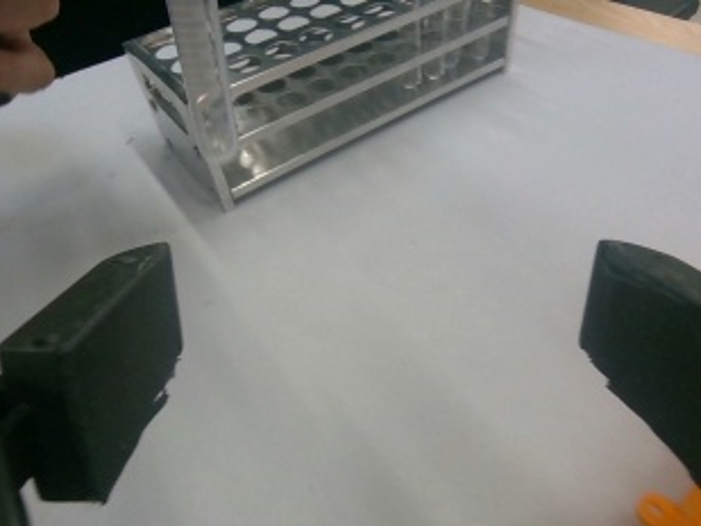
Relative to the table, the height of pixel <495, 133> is 0.00 meters.
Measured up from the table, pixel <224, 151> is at 0.04 meters.
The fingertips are 0.10 meters off the table.
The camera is 0.19 meters above the table.
